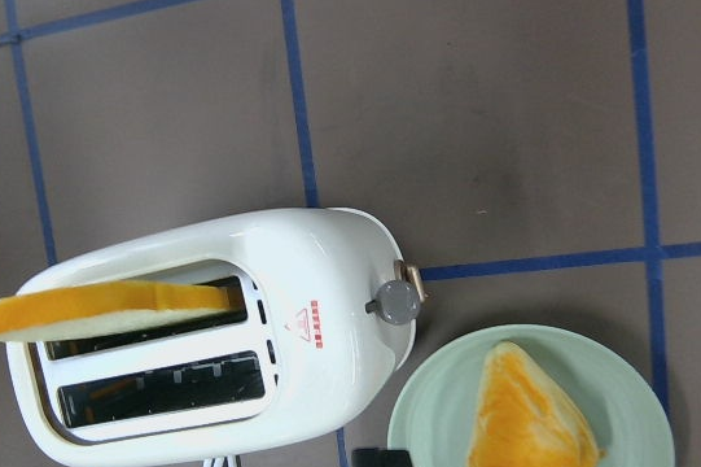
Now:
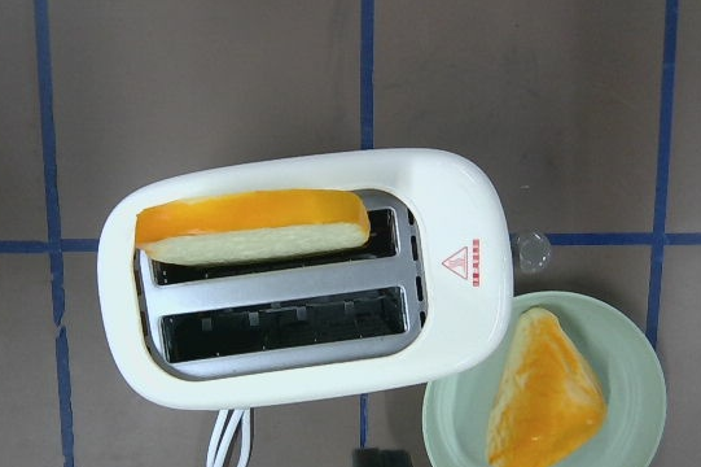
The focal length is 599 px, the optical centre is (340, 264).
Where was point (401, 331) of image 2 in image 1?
[263, 393]
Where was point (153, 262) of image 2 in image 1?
[46, 339]
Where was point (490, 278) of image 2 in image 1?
[332, 338]
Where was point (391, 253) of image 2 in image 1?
[244, 317]
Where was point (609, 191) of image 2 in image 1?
[581, 205]
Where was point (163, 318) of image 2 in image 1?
[61, 388]
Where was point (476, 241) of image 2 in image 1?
[314, 303]
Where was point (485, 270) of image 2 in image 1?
[326, 331]
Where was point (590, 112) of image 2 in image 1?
[545, 120]
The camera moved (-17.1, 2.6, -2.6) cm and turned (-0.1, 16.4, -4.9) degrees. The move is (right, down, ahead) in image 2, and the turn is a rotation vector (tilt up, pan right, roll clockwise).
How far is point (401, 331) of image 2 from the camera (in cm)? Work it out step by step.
Match in image 1: (263, 393)
Lens distortion: small
Corrected for the turn = (263, 393) rotated by (0.1, -16.4, 4.9) degrees = (65, 388)
Shift in x = 65 - 401 = -336 px
Pixels from centre = 65 - 340 = -275 px
Depth = (focal length * move right - pixels from centre * move ahead) / shift = (599 * (-17.1) - (-275) * (-2.6)) / (-336) = (-10242.9 - 715) / (-336) = -10957.9 / (-336) = 32.6 cm
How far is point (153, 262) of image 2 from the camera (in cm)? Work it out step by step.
Match in image 1: (46, 339)
Lens distortion: small
Corrected for the turn = (46, 339) rotated by (0.1, -16.4, 4.9) degrees = (-217, 315)
Shift in x = -217 - 153 = -370 px
Pixels from centre = -217 - 340 = -557 px
Depth = (focal length * move right - pixels from centre * move ahead) / shift = (599 * (-17.1) - (-557) * (-2.6)) / (-370) = (-10242.9 - 1448.2) / (-370) = -11691.1 / (-370) = 31.6 cm
